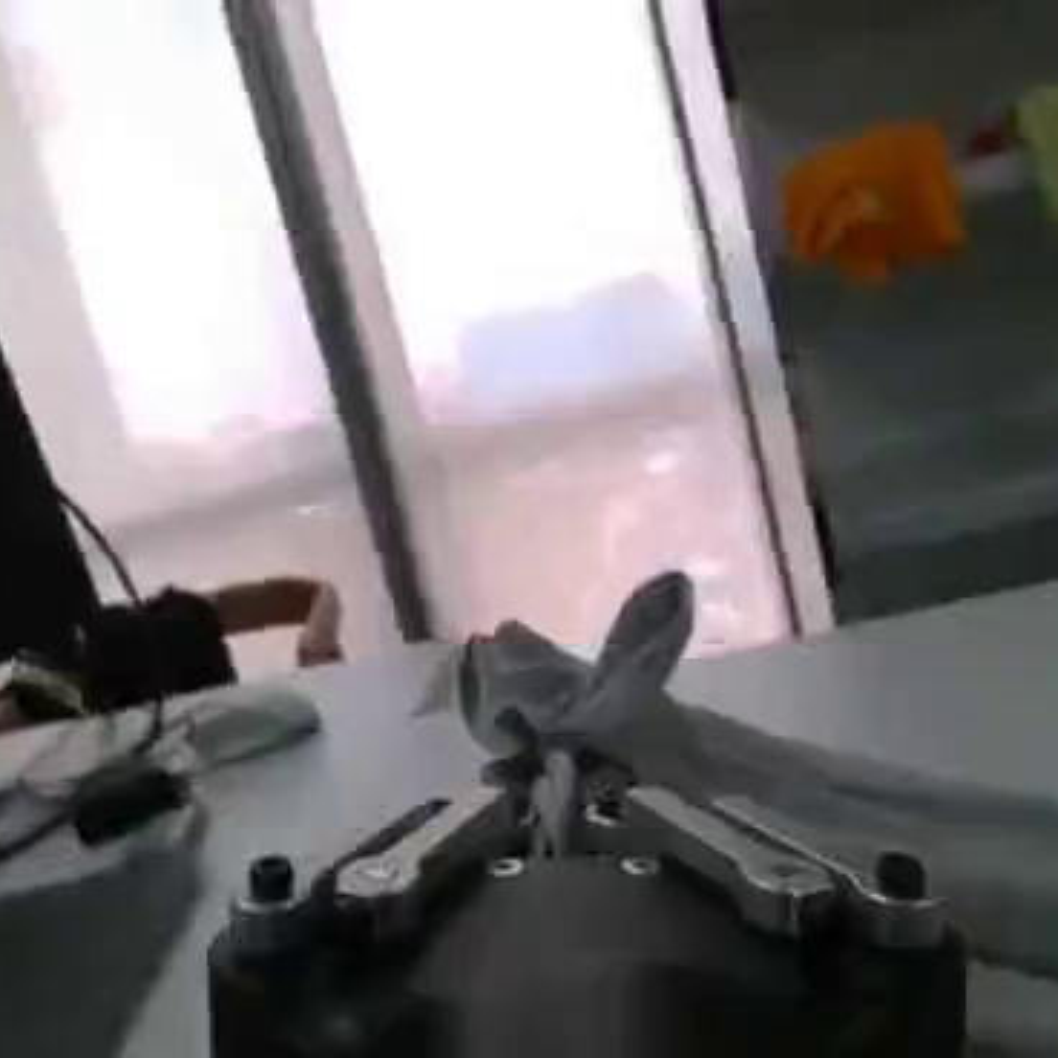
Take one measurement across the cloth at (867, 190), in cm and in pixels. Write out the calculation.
Real span: about 14.7 cm
Edge pixels: (847, 141), (898, 263)
Apparent span = sqrt((898 - 847)^2 + (263 - 141)^2) = 132 px
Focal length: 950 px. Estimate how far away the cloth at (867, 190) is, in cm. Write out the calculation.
Distance = focal length * real span / apparent span = 950 * 14.7 / 132 = 105.8 cm
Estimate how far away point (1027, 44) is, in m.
1.357
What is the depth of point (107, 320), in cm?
191.0
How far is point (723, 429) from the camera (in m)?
1.694
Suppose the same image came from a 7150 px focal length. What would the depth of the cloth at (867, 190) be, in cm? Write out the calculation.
Distance = focal length * real span / apparent span = 7150 * 14.7 / 132 = 796.2 cm
